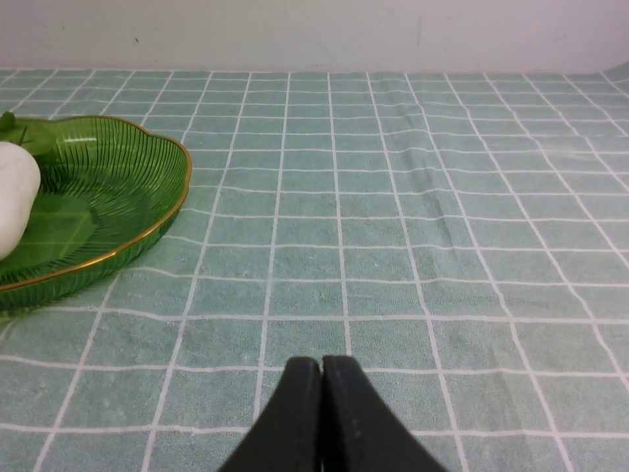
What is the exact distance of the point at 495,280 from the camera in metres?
0.382

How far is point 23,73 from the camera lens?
0.720 m

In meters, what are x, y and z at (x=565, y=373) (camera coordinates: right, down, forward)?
(0.132, 0.073, 0.315)

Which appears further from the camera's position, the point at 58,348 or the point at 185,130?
the point at 185,130

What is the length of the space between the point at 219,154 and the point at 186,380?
11.00 inches

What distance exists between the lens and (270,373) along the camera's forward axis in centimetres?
31.2

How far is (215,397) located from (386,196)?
237mm

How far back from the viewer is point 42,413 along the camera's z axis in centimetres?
28.6

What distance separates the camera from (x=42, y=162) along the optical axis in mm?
480

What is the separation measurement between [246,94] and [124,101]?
13.3cm

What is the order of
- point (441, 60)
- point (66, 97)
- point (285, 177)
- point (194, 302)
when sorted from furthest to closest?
point (441, 60) → point (66, 97) → point (285, 177) → point (194, 302)

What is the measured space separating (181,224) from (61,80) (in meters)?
0.378

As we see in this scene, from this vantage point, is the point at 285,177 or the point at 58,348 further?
the point at 285,177

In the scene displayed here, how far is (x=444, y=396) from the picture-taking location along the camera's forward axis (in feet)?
0.987

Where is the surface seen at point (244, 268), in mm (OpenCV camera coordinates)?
(-46, 21, 391)

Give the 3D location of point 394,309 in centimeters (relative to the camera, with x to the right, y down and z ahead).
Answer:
(4.8, 4.4, 35.7)

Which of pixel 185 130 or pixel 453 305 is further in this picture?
pixel 185 130

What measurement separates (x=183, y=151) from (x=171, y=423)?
0.231 metres

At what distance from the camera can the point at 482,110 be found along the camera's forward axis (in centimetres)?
63.7

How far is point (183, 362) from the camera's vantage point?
0.318 metres

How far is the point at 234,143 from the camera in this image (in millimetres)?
559

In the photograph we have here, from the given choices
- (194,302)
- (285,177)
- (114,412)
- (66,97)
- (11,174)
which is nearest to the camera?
(114,412)

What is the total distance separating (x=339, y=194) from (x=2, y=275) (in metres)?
0.250
